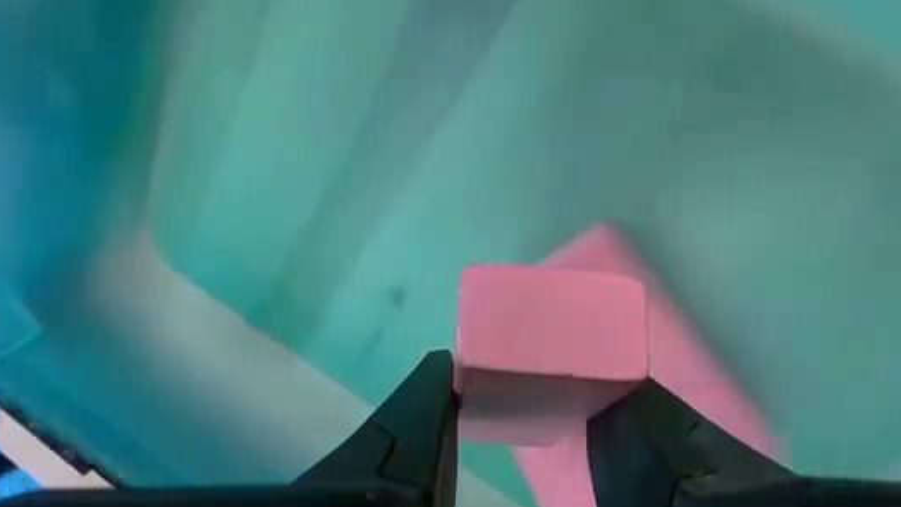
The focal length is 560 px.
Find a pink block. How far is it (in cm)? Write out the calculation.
Position in the image: (552, 322)
Endpoints: (456, 355), (645, 355)
Apparent size = 645 − 456 = 189 px
True size ≈ 2.5 cm
Depth = focal length × true size ÷ apparent size = 560 × 2.5 ÷ 189 = 7.4 cm
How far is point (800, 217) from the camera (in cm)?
12.7
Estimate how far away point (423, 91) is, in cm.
14.6
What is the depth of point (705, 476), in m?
0.06
